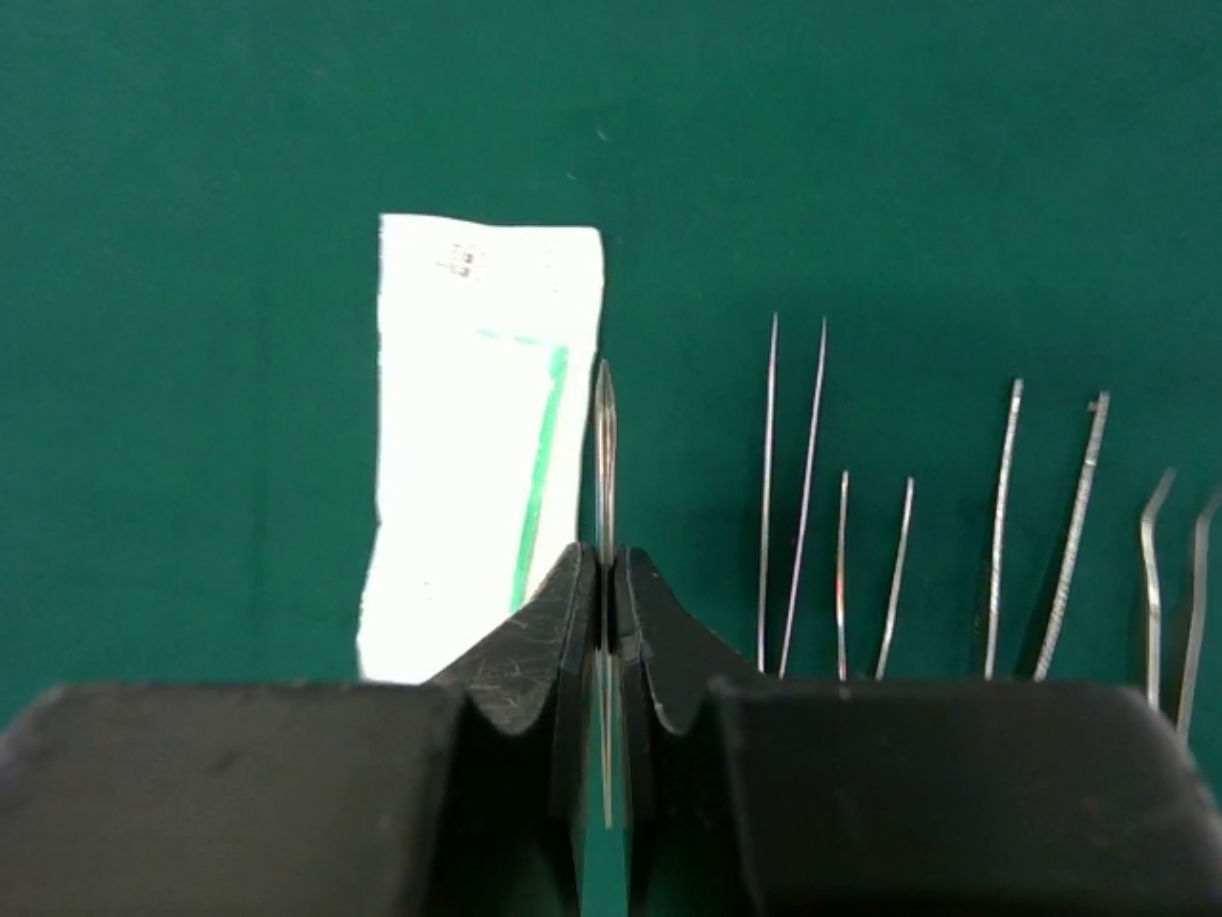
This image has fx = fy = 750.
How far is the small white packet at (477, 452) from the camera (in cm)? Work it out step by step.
Real span ≈ 5.6 cm
Edges: (378, 447), (580, 458)
Apparent span = √((580 − 378)² + (458 − 447)²) = 202 px
Distance from the camera = focal length × real span ÷ apparent span = 750 × 5.6 ÷ 202 = 20.8 cm
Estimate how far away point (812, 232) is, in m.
0.19
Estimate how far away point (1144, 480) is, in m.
0.19
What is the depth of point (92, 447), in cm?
21.5
